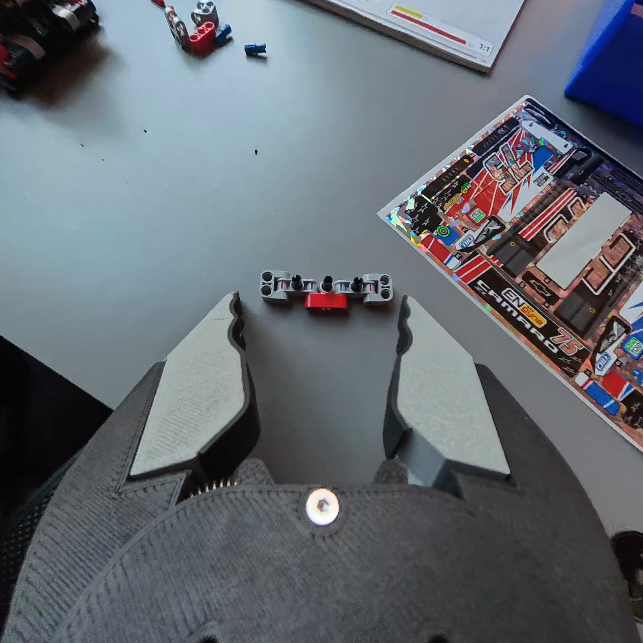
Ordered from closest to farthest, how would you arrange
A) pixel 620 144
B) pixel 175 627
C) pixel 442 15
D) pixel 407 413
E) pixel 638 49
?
pixel 175 627, pixel 407 413, pixel 638 49, pixel 620 144, pixel 442 15

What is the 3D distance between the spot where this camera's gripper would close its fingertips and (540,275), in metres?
0.133

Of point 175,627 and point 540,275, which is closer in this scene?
point 175,627

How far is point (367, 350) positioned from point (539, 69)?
26.5 cm

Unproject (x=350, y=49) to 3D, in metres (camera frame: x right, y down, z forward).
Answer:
(0.022, -0.208, 0.207)

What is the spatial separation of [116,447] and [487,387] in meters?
0.100

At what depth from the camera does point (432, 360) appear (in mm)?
90

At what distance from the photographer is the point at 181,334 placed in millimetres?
144

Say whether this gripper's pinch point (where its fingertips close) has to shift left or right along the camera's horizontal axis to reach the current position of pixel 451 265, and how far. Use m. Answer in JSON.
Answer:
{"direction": "right", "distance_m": 0.078}

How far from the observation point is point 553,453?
6.3 cm

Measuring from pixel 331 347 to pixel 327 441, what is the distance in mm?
47

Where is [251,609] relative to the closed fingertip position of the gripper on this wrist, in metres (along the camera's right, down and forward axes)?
(-0.010, 0.055, -0.114)

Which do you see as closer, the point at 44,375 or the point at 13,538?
the point at 13,538

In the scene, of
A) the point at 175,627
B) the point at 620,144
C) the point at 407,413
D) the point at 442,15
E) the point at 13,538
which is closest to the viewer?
the point at 175,627

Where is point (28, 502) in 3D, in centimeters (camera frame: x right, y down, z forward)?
(-15.7, 9.7, 14.4)

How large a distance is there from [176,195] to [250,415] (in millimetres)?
155

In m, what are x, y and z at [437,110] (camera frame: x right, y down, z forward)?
(0.084, -0.152, 0.194)

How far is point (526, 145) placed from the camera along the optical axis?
0.189 metres

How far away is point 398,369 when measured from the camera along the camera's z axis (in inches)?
3.50

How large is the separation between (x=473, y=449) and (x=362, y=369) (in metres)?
0.081

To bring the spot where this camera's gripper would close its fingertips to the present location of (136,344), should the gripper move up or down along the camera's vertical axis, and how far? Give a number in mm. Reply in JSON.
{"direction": "down", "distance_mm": 26}

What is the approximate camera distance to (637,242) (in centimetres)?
17.1

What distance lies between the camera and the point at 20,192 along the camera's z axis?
161 mm

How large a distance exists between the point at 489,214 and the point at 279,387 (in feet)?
0.552

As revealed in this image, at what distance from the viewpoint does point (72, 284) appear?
148mm

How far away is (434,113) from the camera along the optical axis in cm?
19.3

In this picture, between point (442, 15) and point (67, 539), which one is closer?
point (67, 539)
